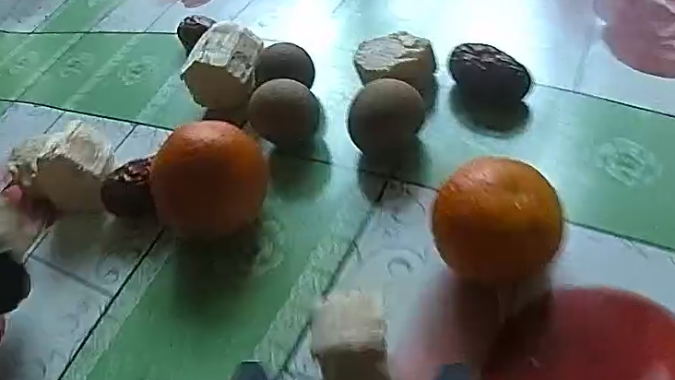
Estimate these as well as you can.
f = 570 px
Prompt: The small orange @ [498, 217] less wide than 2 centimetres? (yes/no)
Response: no

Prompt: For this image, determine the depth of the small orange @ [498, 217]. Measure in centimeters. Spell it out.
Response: thirteen centimetres

